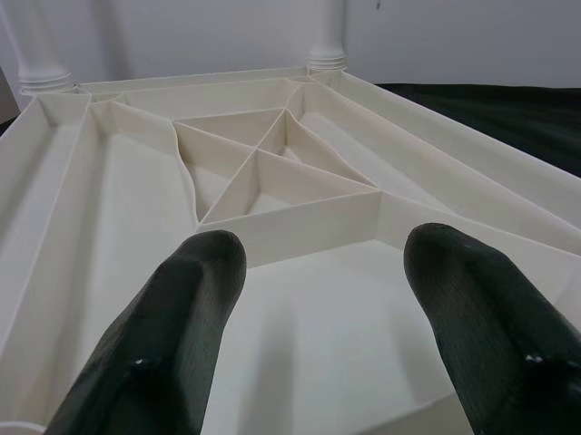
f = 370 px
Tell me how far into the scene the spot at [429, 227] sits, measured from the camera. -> ~3.7in.
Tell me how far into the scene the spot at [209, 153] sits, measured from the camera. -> ~11.5in.
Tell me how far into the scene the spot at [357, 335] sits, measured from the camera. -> ~6.6in.
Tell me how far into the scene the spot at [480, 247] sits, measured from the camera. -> ~3.1in.
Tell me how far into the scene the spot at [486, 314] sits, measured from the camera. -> ~2.6in.
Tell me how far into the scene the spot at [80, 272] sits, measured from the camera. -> ~7.6in.
